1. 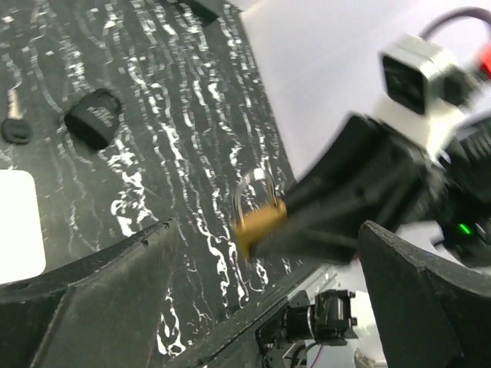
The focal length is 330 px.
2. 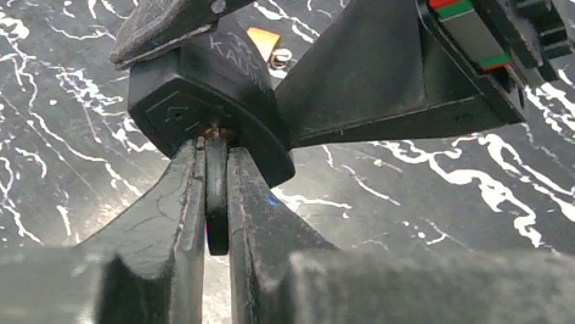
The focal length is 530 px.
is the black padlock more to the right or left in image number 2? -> left
